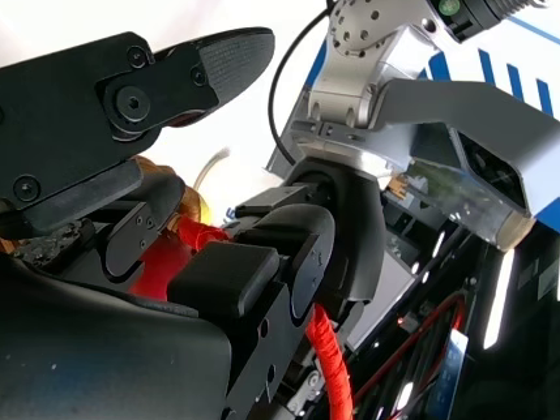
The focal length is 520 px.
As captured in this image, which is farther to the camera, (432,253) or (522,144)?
(432,253)

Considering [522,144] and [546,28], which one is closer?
[522,144]

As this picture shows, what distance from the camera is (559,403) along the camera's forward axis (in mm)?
3424

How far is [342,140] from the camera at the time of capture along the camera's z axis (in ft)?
1.04

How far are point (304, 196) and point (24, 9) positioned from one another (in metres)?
0.18

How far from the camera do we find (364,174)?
0.32m

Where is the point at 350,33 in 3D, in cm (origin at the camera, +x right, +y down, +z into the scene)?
(4.4, -11.2, 32.7)

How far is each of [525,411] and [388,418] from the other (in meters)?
1.16

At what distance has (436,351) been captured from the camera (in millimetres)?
4519

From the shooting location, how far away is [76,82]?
0.07 metres

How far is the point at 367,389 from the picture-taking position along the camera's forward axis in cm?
493.5

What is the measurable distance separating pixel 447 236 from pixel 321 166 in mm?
5074

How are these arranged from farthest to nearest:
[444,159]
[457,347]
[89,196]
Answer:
[457,347], [444,159], [89,196]

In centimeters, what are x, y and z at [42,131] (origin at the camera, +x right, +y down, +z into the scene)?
(-3.5, -1.2, 7.2)

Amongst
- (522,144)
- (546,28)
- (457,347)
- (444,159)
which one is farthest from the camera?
(457,347)

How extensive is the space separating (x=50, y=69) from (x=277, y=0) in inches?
16.46

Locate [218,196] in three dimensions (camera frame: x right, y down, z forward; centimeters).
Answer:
(-7.0, -1.6, 58.4)

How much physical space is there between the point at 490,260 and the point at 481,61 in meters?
3.90

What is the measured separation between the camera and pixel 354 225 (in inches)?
12.41

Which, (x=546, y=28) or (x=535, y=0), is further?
(x=546, y=28)

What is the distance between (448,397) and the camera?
4.14m

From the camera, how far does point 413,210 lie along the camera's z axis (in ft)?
17.27

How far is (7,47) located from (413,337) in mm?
5063
